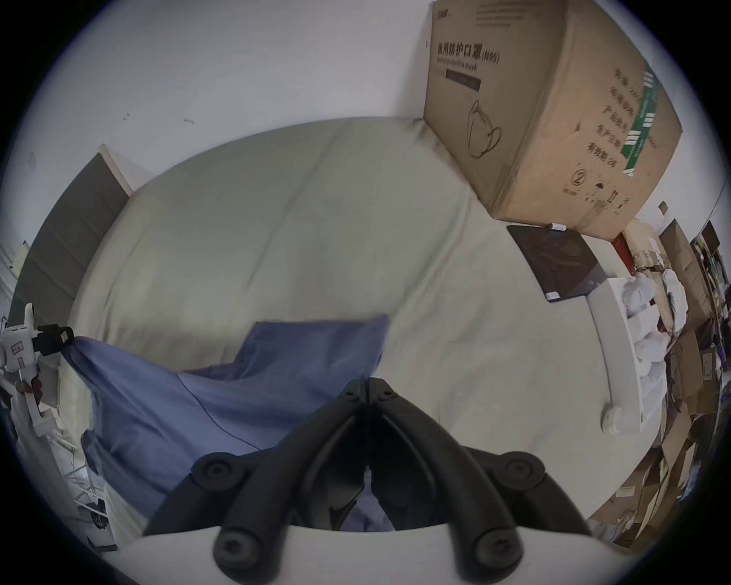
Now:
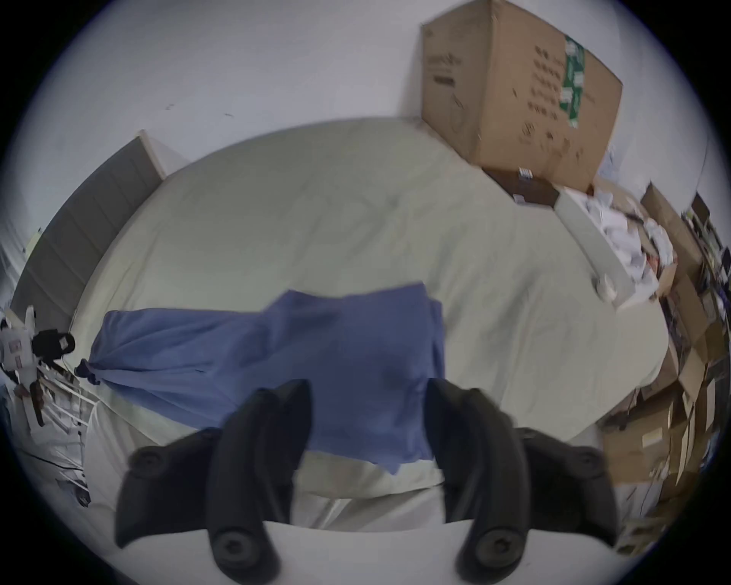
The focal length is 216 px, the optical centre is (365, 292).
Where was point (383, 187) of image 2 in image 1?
[359, 292]
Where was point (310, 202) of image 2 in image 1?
[254, 317]
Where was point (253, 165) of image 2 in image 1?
[202, 205]
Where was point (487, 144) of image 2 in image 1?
[521, 194]
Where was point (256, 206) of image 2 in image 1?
[193, 305]
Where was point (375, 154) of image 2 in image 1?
[356, 199]
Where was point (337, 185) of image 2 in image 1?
[292, 279]
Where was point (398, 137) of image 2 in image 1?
[392, 158]
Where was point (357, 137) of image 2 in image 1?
[336, 157]
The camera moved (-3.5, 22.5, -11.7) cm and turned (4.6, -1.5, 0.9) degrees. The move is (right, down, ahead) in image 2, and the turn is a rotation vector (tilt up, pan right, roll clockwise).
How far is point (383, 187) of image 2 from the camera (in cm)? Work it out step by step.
In image 1: (359, 292)
Lens distortion: too large to triangulate
Estimated depth ~ 38.9 cm
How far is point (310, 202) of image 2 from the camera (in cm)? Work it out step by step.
In image 1: (254, 317)
Lens distortion: too large to triangulate
Estimated depth ~ 37.6 cm
